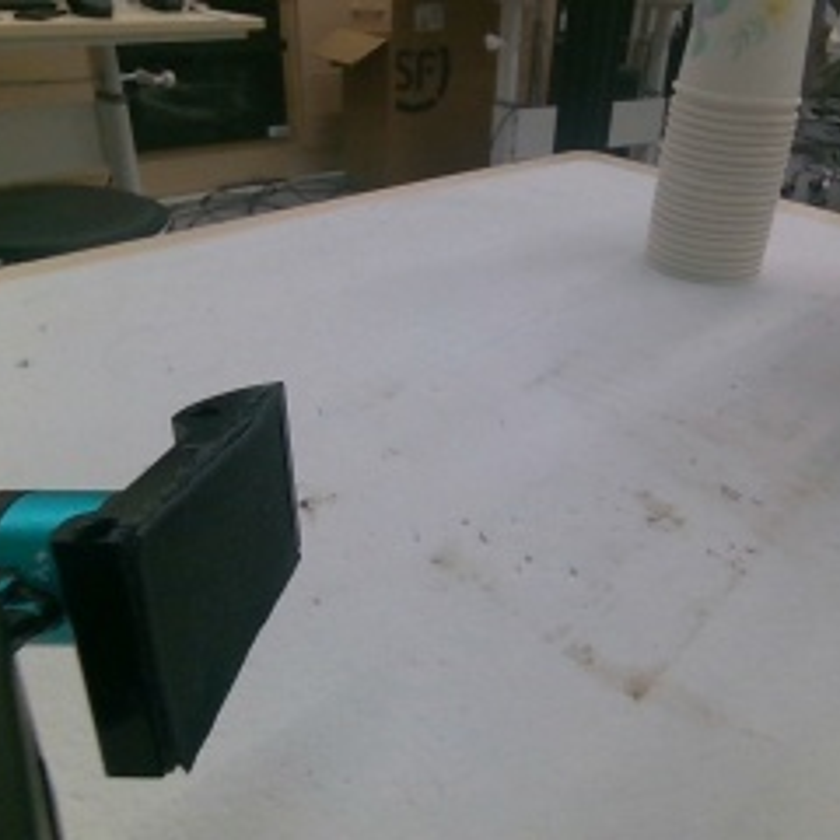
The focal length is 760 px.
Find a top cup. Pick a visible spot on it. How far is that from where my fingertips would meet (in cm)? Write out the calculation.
Where the fingertips would meet: pixel (583, 469), depth ≈ 11.4 cm
Top cup: pixel (747, 40), depth ≈ 39.0 cm
Forward = object depth - fingertip depth = 39.0 - 11.4 = 27.6 cm
Right of the fingertips ≈ 10.8 cm
Down from the fingertips ≈ -20.3 cm
Straight-line distance = √(forward² + right² + down²) = √(27.6² + 10.8² + (-20.3)²) = 35.9 cm
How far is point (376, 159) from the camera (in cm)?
262.6
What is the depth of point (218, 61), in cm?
253.4
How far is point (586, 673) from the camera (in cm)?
19.8
